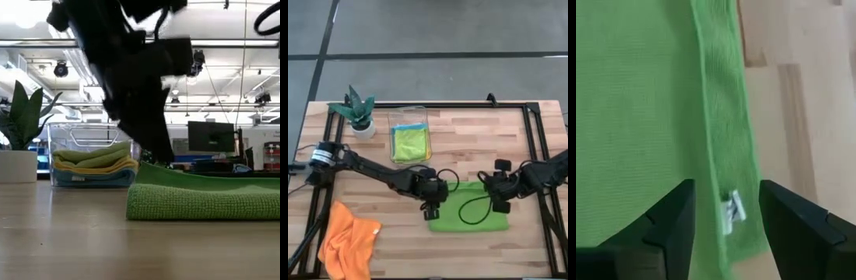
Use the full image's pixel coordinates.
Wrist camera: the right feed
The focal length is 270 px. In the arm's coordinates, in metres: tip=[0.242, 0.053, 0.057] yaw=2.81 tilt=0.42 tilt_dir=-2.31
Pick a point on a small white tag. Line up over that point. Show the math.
Small white tag: at (733, 209)
Spot straight below the gripper: (707, 177)
Gap right in the picture ≈ 0.018 m
Gap up in the picture ≈ -0.022 m
Picture right, in the arm's axes = (cos(yaw), sin(yaw)) = (cos(2.81), sin(2.81)) = (-0.946, 0.326)
Picture up, in the arm's axes = (-sin(yaw), cos(yaw)) = (-0.326, -0.946)
Move = gap right × picture right + gap up × picture up = 0.018 × (-0.946, 0.326) + (-0.022) × (-0.326, -0.946) = (-0.010, 0.027) m
Goal = tip + move = (0.242, 0.053) + (-0.010, 0.027) = (0.232, 0.080) m
Distance to move = √((-0.010)² + 0.027²) = 0.029 m
Lined up before the move (within 0.02 m)? 0.029 ≥ 0.02, so no
